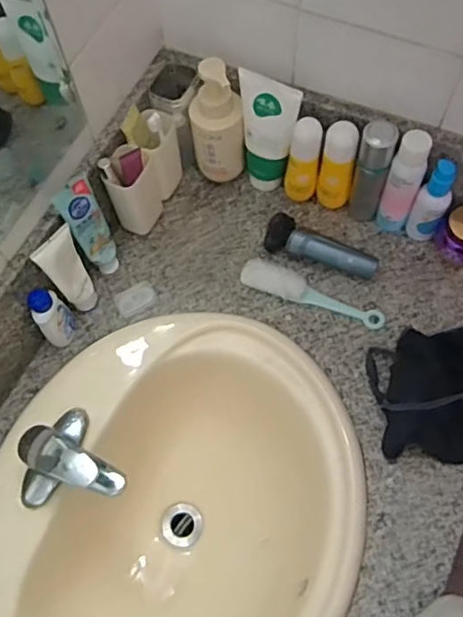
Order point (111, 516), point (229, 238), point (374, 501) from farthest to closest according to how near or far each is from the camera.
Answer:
point (229, 238)
point (111, 516)
point (374, 501)

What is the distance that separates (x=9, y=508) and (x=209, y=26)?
654 millimetres

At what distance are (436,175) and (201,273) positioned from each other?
339mm

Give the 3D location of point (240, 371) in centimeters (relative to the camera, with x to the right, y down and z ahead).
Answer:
(1.2, 8.5, 77.1)

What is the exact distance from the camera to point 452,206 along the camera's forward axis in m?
0.780

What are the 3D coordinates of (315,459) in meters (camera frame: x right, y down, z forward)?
(0.109, 0.195, 0.739)

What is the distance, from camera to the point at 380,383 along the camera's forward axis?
741 mm

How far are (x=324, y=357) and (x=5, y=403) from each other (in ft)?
1.410

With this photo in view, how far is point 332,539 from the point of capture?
0.667m

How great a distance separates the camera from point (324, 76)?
746mm

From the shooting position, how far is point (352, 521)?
674 millimetres

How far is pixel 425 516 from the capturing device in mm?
674

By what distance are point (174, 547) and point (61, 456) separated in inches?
9.46

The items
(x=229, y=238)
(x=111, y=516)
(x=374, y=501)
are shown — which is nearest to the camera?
(x=374, y=501)

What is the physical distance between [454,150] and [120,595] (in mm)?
723

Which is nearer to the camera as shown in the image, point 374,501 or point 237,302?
point 374,501

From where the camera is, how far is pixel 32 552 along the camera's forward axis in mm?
678

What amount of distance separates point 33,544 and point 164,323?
32.0 cm

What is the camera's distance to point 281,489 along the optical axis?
0.776m

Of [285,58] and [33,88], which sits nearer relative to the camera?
[285,58]

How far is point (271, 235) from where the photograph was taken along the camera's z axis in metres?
0.818

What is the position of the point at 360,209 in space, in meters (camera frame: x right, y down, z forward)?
(0.189, -0.144, 0.848)

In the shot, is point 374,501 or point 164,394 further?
point 164,394
